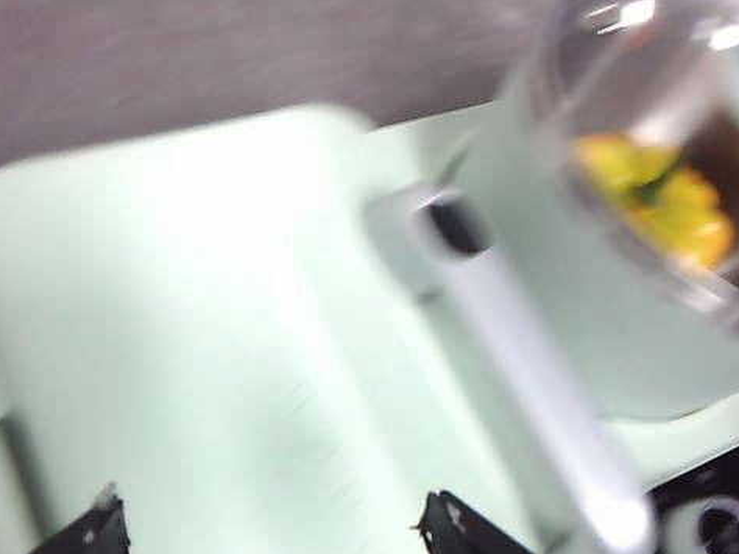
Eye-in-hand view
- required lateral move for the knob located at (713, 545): right
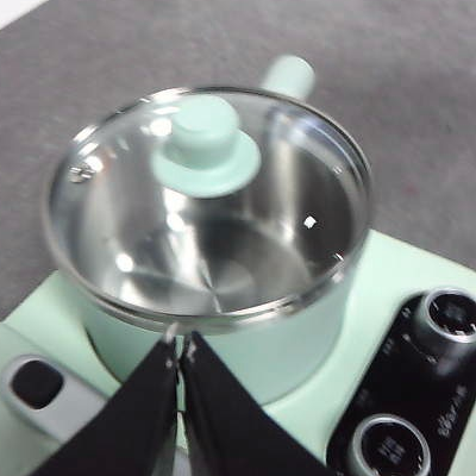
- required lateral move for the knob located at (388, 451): right
